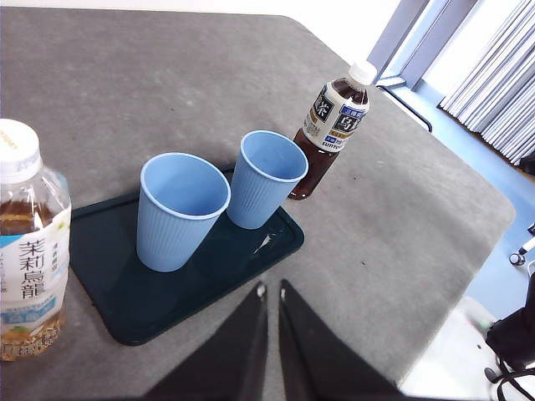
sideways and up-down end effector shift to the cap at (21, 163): 12.4 cm to the left and 2.3 cm up
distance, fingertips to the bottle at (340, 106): 37.5 cm
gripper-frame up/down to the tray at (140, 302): 15.2 cm down
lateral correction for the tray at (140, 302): left
